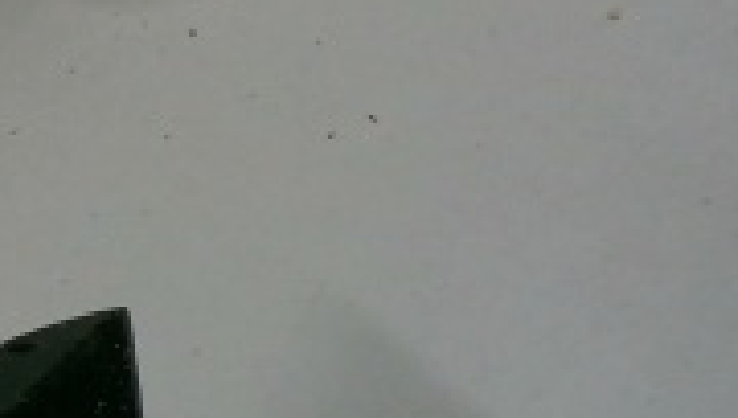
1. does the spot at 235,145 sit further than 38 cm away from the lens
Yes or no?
no
